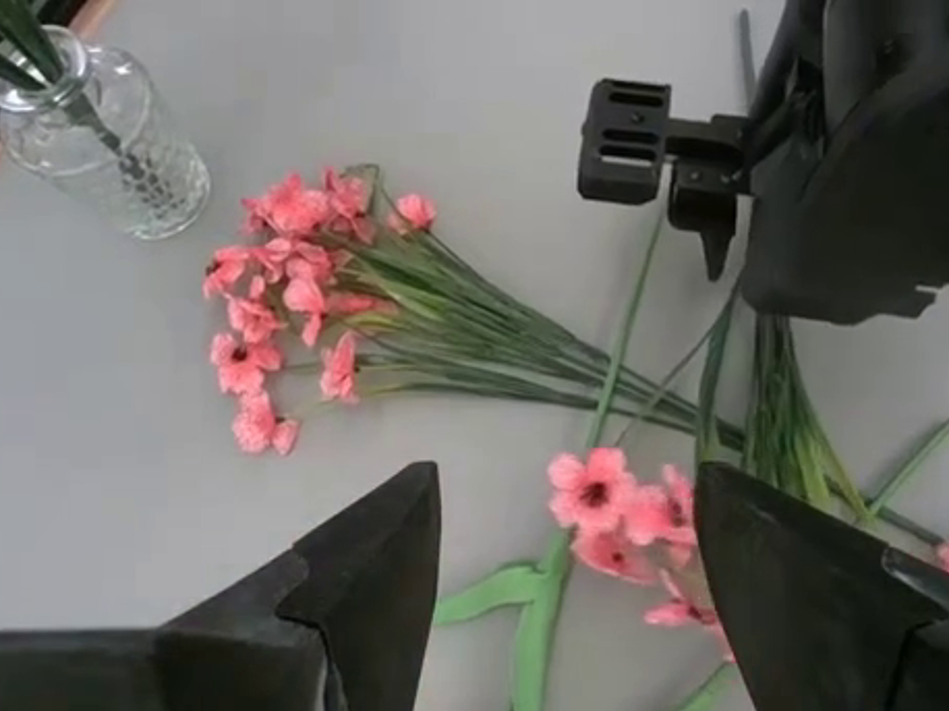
Question: Which of the two gets the larger horizontal pixel coordinate, the vase or the bloom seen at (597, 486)?
Answer: the bloom

Question: If you covered the left half of this photo with your hand, would most of the vase still be visible?
Answer: no

